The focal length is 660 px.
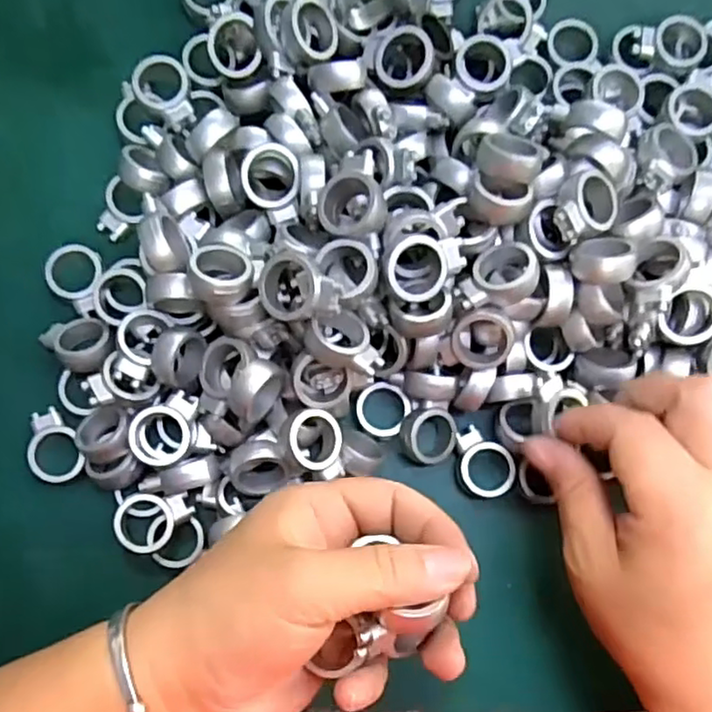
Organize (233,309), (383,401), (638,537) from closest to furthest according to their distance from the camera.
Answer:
(638,537) → (233,309) → (383,401)

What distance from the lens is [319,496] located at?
0.227 meters

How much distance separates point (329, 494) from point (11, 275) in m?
0.190

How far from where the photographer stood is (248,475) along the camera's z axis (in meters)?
0.287

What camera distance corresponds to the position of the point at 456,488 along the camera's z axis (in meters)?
0.312

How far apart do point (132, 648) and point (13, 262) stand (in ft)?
0.655

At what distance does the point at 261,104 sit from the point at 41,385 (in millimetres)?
165

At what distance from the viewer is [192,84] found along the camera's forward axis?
0.335 metres

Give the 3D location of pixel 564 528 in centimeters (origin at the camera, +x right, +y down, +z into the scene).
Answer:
(8.4, 7.2, 26.8)

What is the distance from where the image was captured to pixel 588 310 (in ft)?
0.981

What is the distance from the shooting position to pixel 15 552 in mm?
278

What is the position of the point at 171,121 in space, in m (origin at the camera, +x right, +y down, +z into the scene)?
(-0.087, -0.104, 0.323)

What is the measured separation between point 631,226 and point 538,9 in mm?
130

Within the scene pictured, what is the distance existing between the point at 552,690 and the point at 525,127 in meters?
0.252

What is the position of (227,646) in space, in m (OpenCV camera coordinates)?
(-0.038, 0.088, 0.185)

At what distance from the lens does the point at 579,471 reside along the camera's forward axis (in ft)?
0.886

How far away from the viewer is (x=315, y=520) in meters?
0.221

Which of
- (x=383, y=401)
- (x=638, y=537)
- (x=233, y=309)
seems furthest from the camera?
(x=383, y=401)

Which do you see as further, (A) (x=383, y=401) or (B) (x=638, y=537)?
(A) (x=383, y=401)

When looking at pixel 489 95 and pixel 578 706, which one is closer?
pixel 578 706

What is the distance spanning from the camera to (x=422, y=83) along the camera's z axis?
1.071ft

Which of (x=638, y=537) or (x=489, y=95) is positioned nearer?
(x=638, y=537)
